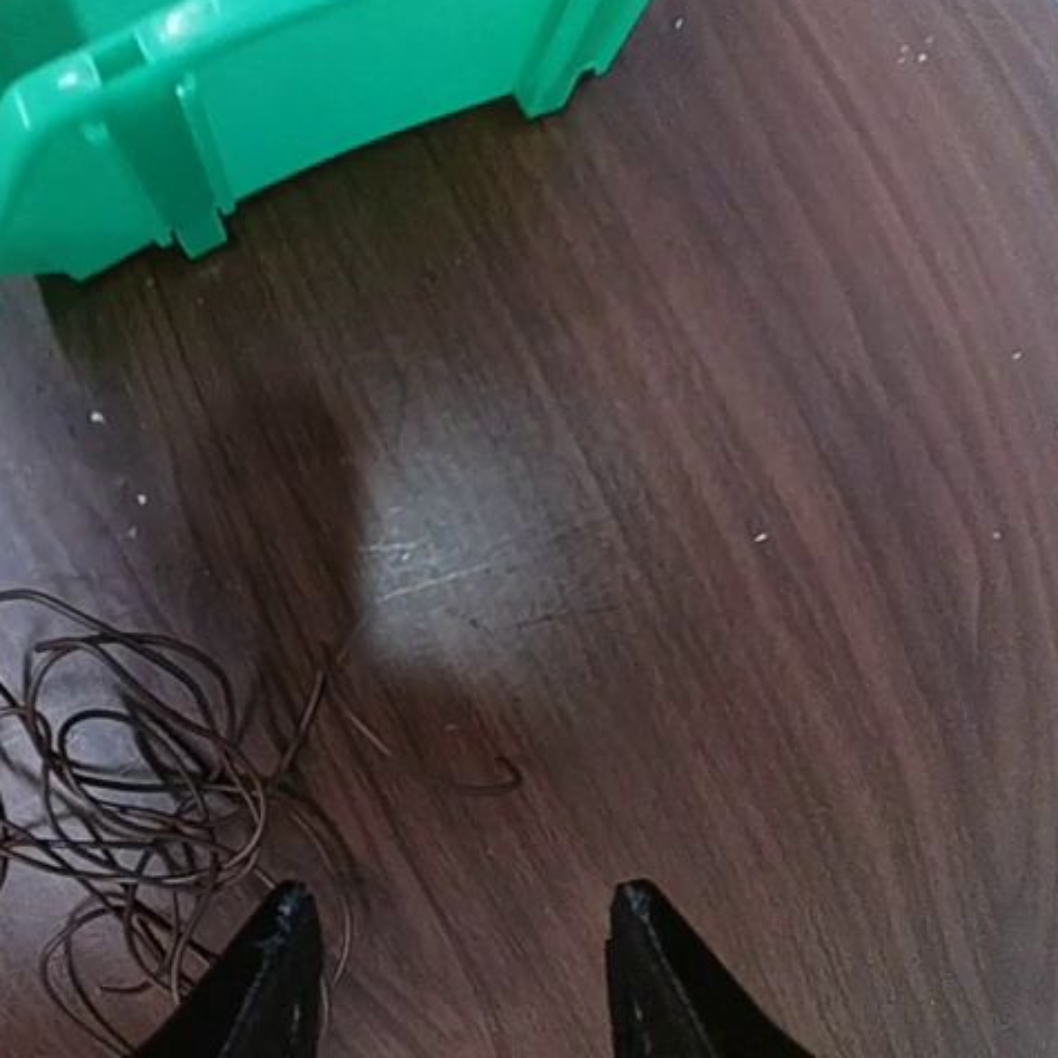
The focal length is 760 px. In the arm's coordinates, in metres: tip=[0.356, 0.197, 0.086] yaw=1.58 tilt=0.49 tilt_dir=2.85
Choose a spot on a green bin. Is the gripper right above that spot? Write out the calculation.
Green bin: at (76, 128)
Spot straight below the gripper: (411, 774)
Gap right in the image ~ -0.055 m
Gap up in the image ~ 0.113 m
Image right, in the arm's axes = (cos(yaw), sin(yaw)) = (cos(1.58), sin(1.58)) = (-0.009, 1.000)
Image up, in the arm's axes = (-sin(yaw), cos(yaw)) = (-1.000, -0.009)
Move = gap right * image right + gap up * image up = -0.055 * (-0.009, 1.000) + 0.113 * (-1.000, -0.009) = (-0.113, -0.056) m
New position = tip + move = (0.356, 0.197) + (-0.113, -0.056) = (0.243, 0.141) m
Length of the move = sqrt((-0.113)**2 + (-0.056)**2) = 0.126 m
Lined up (within 0.02 m)? 0.126 >= 0.02, so no
